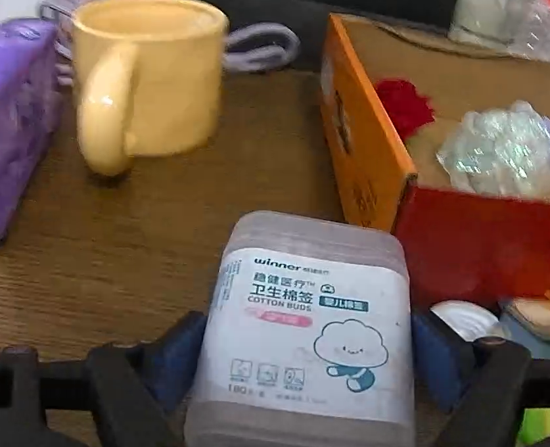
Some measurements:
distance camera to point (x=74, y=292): 200 millimetres.
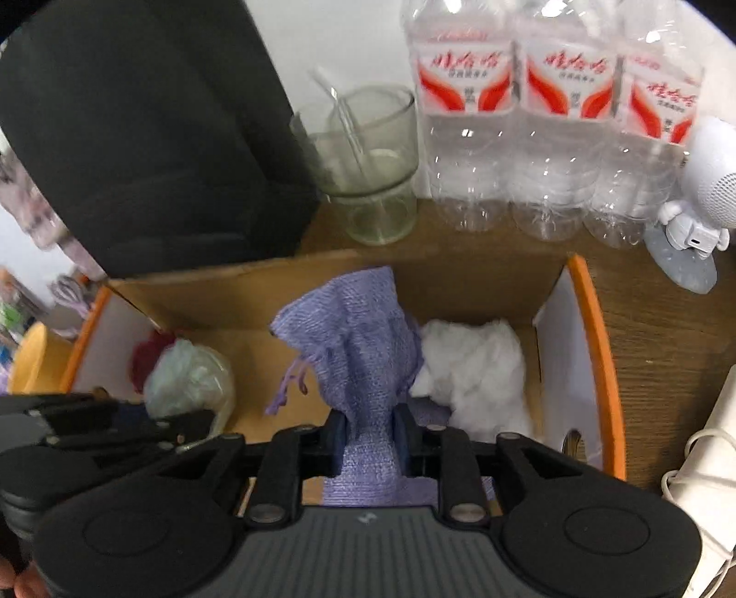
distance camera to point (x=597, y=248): 223 millimetres.
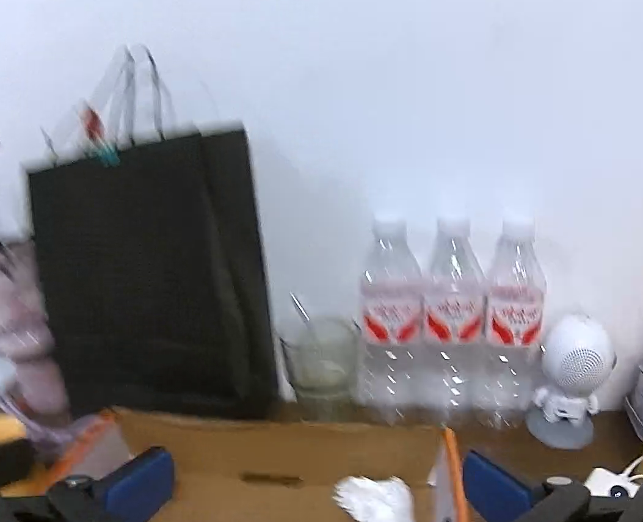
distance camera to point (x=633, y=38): 351 millimetres.
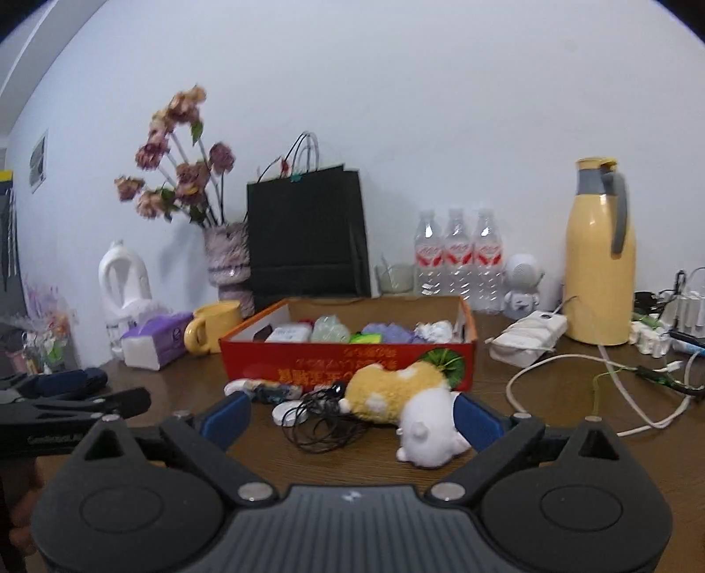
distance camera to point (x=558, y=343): 468 millimetres.
